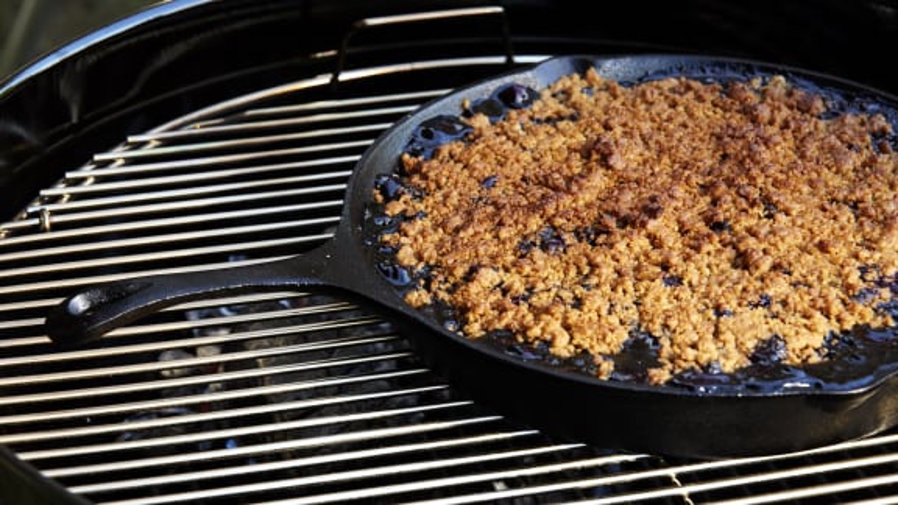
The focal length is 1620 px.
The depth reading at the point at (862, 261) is 763 millimetres.
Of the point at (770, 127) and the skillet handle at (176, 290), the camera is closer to the skillet handle at (176, 290).
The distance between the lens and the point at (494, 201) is 809 millimetres.
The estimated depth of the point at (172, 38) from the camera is 909 millimetres.
